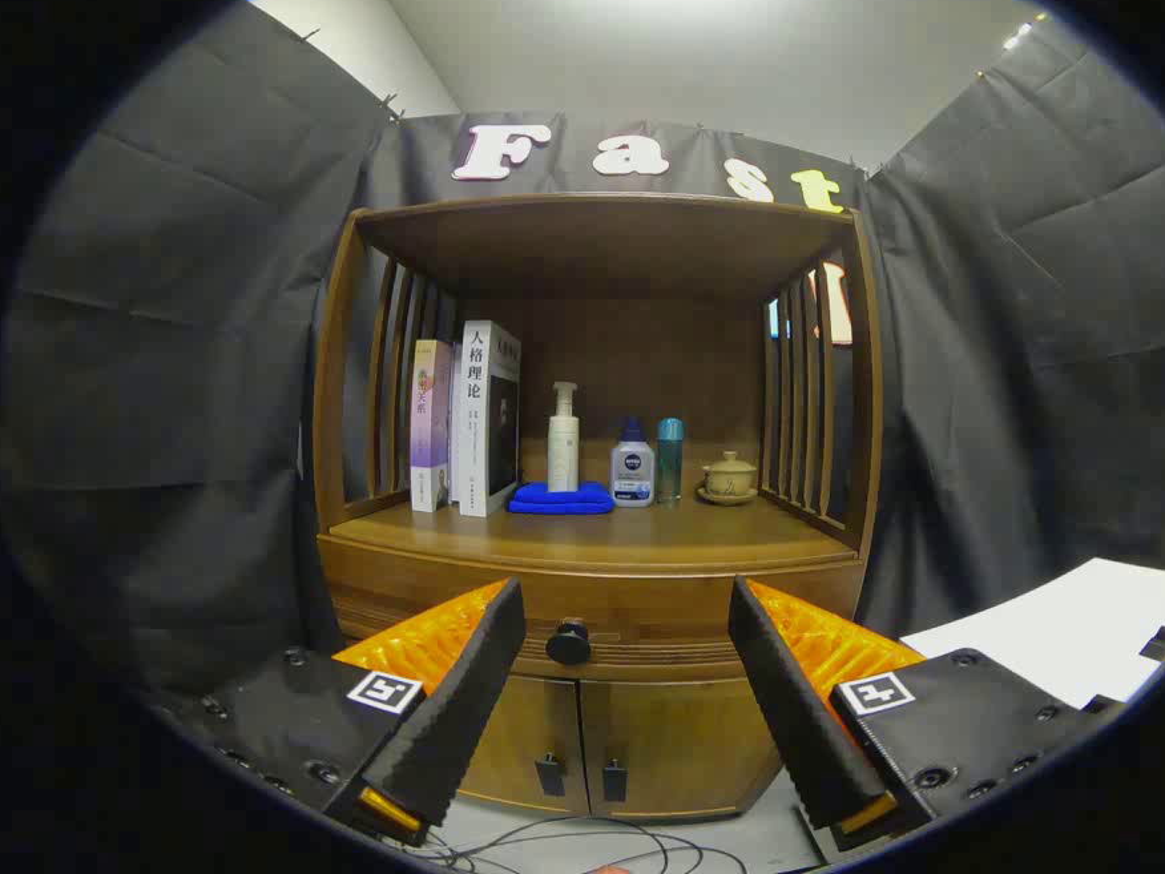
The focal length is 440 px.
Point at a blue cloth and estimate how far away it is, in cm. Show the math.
Position in the image: (531, 499)
Endpoints: (511, 498), (611, 498)
Size in pixels = 611 - 511 = 100 px
Real size: about 12.9 cm
Depth = focal length * real size / size in pixels = 440 * 12.9 / 100 = 56.8 cm
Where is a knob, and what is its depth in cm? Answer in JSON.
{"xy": [567, 645], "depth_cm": 30.3}
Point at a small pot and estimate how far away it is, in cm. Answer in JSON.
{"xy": [732, 483], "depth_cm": 61.1}
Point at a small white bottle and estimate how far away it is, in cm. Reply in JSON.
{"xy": [632, 456], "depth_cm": 59.7}
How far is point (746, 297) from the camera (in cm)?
67.9
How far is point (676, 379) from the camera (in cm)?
72.0
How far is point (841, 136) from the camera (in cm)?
132.6
